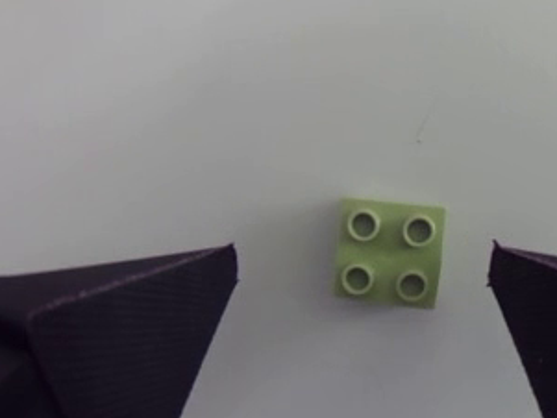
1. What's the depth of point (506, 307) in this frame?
3.9 in
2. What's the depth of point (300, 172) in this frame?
5.9 in
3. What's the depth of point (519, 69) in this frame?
4.8 in
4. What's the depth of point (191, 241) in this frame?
6.5 in
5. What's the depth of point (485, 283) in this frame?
5.1 in
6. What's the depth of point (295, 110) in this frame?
5.9 in
